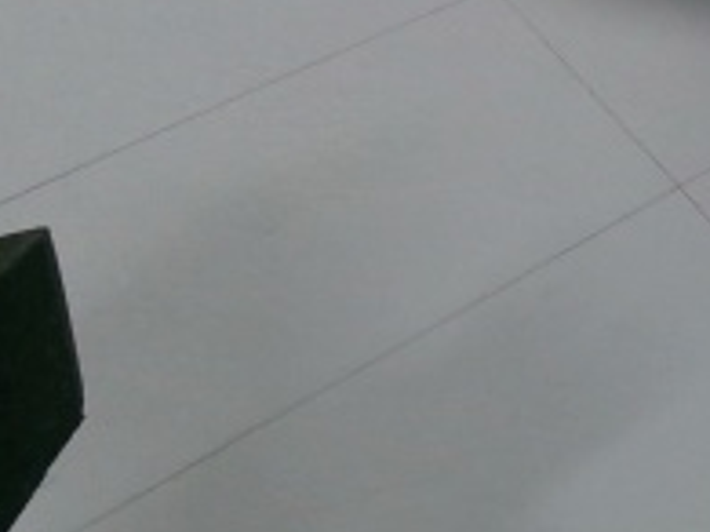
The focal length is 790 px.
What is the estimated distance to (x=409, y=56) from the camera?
0.809 feet

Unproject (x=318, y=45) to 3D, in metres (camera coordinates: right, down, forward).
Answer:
(-0.011, -0.067, 0.250)

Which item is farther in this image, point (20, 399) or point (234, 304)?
point (234, 304)

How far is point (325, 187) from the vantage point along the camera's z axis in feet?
0.728

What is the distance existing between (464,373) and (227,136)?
98 mm

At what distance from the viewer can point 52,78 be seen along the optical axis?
0.244 metres

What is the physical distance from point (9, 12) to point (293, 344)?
146 millimetres

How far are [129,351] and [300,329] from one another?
42 millimetres

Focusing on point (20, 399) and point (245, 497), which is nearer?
point (20, 399)

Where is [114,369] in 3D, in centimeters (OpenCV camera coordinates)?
(-5.8, 2.6, 19.5)

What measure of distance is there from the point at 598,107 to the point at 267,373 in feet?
0.414

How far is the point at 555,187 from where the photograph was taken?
220 mm

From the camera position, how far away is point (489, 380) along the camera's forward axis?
0.191 metres

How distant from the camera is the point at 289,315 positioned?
0.662ft

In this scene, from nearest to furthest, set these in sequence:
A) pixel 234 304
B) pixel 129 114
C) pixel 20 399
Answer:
pixel 20 399 → pixel 234 304 → pixel 129 114

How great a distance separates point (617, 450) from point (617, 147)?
0.091 meters

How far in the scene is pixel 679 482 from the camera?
177mm

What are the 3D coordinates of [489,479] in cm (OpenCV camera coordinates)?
(3.1, 5.0, 17.9)

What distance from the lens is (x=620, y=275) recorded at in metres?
0.205

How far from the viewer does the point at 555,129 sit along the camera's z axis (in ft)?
0.756

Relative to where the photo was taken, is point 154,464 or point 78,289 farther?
point 78,289

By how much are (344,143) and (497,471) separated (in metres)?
0.103

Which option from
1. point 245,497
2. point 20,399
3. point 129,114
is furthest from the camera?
point 129,114
